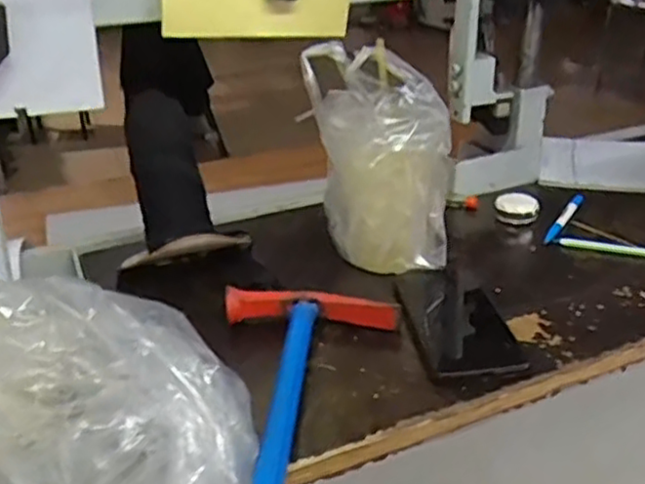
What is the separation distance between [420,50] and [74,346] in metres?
0.593

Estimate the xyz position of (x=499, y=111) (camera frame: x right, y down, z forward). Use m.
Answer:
(0.215, -0.158, 0.844)

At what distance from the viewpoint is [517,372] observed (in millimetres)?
523

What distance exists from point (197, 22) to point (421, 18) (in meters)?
0.283

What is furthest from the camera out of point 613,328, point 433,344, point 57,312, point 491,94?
point 491,94

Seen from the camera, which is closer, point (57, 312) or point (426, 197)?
point (57, 312)

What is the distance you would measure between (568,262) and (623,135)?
0.418 meters

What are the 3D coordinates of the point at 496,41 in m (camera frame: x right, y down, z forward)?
(0.208, -0.240, 0.830)

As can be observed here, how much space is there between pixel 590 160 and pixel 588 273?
37.9 centimetres

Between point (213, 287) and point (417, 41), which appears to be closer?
point (213, 287)

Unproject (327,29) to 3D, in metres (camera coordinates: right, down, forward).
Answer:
(0.006, -0.232, 0.768)

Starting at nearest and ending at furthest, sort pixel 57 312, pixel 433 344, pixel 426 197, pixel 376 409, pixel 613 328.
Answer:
pixel 57 312 < pixel 376 409 < pixel 613 328 < pixel 426 197 < pixel 433 344

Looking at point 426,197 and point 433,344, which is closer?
point 426,197

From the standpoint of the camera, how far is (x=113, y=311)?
0.471m

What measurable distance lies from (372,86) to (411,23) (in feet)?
0.820

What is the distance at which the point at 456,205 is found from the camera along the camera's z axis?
84.4 centimetres

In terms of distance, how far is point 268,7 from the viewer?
2.421 ft

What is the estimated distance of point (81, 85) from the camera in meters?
0.696

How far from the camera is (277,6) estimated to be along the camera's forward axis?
2.432 feet

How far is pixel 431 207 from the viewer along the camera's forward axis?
0.655 m

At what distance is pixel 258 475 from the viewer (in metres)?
0.432

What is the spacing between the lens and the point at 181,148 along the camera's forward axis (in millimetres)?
718

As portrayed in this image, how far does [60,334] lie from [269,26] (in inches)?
16.51
